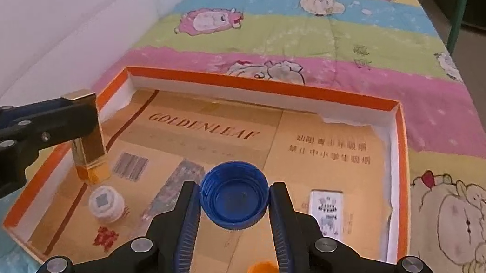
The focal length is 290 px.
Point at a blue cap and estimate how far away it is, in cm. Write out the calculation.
Location: (235, 188)
Edges: (234, 161), (234, 229)
Size in the image = 229 - 161 = 68 px
Physical size ~ 2.9 cm
Depth = focal length * physical size / size in the image = 290 * 2.9 / 68 = 12.4 cm
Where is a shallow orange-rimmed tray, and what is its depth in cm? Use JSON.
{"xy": [170, 125], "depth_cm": 28.0}
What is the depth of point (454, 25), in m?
0.756
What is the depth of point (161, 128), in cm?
27.6
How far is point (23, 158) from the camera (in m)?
0.094
